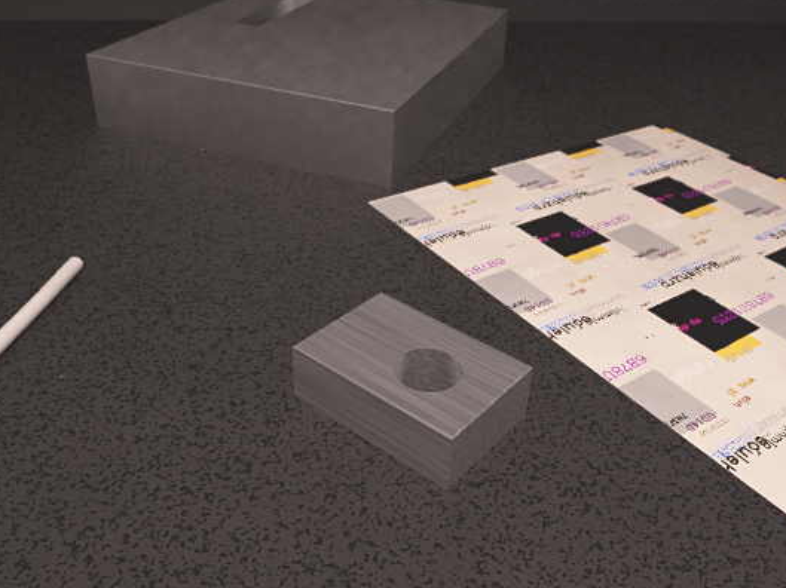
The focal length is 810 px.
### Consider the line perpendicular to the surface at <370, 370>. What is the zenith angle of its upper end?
0°

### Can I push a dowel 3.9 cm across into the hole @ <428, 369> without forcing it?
no

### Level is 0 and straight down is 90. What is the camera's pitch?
34°

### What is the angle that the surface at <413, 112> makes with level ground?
90°

